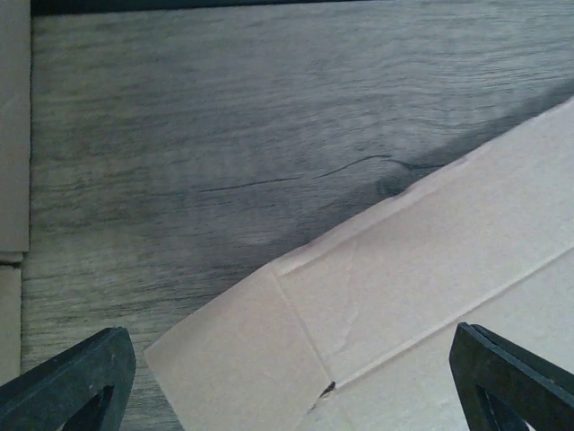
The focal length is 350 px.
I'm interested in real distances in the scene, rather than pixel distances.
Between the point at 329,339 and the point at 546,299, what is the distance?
10.0 centimetres

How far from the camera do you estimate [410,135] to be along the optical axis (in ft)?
0.53

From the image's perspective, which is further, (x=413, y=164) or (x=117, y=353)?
(x=413, y=164)

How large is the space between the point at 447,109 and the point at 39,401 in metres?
0.18

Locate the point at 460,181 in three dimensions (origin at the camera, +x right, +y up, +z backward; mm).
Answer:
(78, 17, -160)

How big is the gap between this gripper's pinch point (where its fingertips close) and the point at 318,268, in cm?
6.0

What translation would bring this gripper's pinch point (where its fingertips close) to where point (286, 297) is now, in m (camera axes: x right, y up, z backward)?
(-0.002, 0.001, -0.055)

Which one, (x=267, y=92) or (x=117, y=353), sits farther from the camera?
(x=267, y=92)

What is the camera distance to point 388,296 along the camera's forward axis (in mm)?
153

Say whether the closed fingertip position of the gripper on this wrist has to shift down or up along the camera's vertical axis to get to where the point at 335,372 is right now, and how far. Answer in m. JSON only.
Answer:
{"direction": "down", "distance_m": 0.030}

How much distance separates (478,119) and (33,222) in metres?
0.20

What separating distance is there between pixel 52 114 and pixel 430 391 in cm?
20.4

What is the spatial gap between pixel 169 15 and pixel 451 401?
214 millimetres

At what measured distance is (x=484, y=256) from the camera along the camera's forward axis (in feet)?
0.52

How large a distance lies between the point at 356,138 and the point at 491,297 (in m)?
0.09

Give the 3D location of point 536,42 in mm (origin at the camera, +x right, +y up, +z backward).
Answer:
(121, 86, -170)

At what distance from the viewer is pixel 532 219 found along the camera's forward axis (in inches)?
6.31

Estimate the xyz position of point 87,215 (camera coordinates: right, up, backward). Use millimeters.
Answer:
(-87, 2, -149)

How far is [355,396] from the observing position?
0.15 metres

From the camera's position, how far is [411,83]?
165mm

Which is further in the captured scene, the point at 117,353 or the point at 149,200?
the point at 149,200

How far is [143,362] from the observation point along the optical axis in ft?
0.47

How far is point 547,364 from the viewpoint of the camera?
0.07 meters

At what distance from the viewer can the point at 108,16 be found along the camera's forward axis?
0.525 feet

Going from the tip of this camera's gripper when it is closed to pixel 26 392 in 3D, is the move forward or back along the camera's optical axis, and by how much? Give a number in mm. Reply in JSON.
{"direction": "back", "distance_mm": 35}
